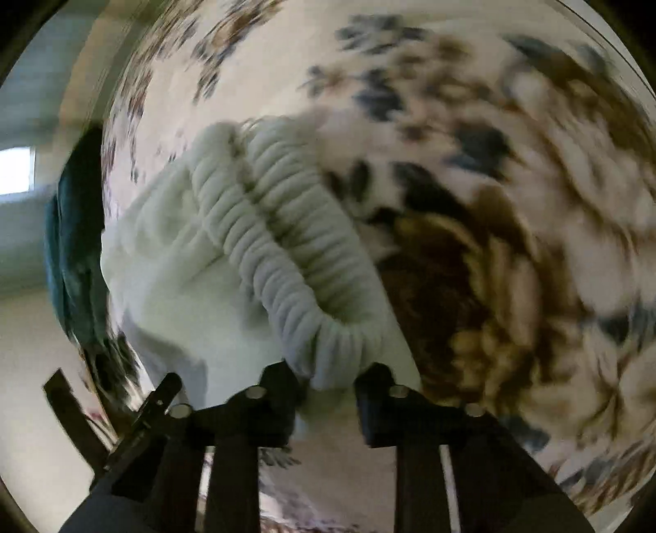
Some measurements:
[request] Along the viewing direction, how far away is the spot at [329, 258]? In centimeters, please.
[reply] 11.6 centimeters.
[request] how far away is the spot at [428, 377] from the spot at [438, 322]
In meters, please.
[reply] 0.036 meters.
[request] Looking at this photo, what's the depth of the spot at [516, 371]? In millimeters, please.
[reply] 108 millimeters.
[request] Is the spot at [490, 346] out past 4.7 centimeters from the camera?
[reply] Yes.
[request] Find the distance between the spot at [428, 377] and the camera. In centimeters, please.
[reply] 13.6 centimeters.
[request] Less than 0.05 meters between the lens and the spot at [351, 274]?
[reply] No.
